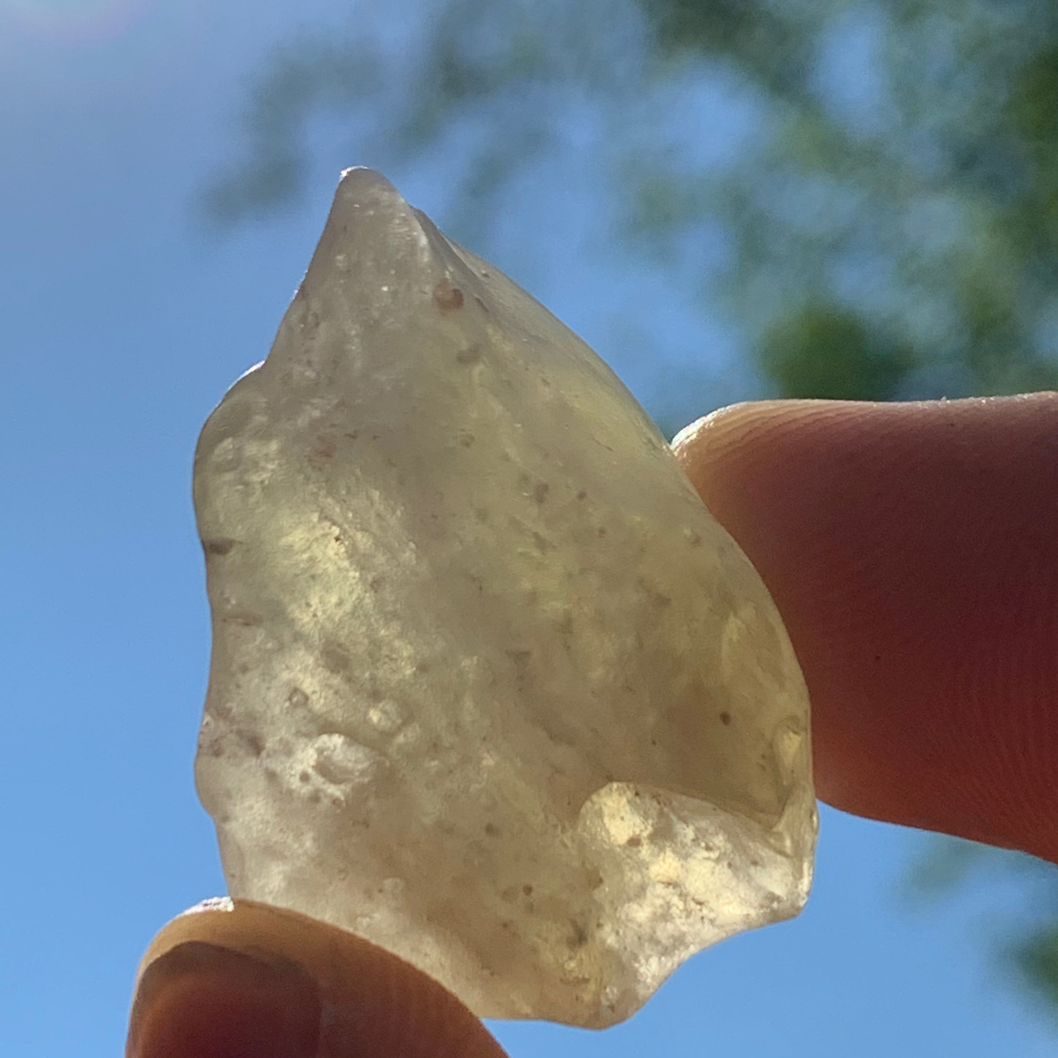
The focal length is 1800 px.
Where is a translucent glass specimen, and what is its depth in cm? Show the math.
Location: (487, 646)
Opposite edges: (334, 201), (639, 1001)
Apparent span = √((639 - 334)² + (1001 - 201)²) = 856 px
Actual span ≈ 3.4 cm
Depth = focal length × actual span / apparent span = 1800 × 3.4 / 856 = 7.1 cm
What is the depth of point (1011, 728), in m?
0.09
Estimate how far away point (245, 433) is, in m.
0.07
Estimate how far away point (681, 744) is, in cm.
7.1
